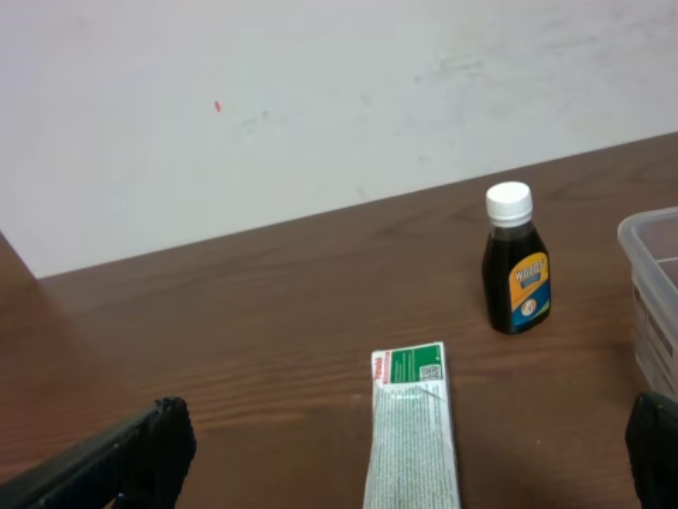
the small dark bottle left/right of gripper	right
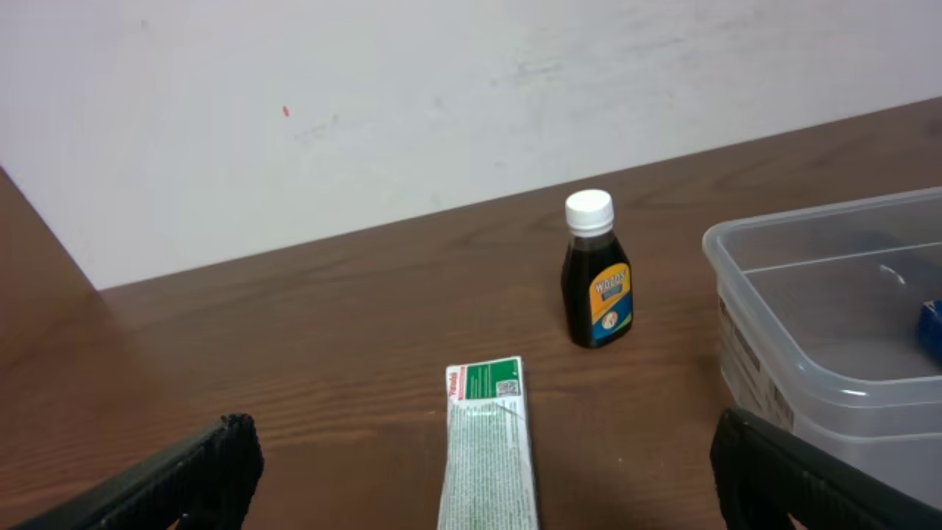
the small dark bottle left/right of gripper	right
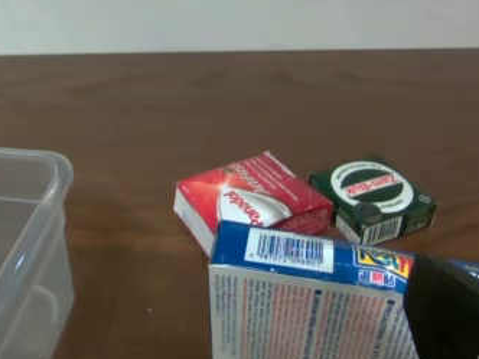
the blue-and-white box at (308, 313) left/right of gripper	right
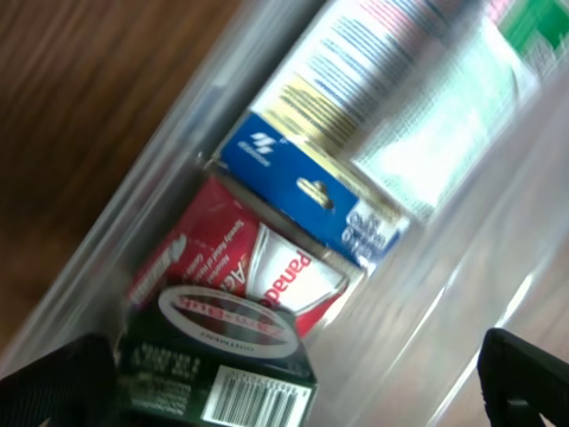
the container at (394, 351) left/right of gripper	right
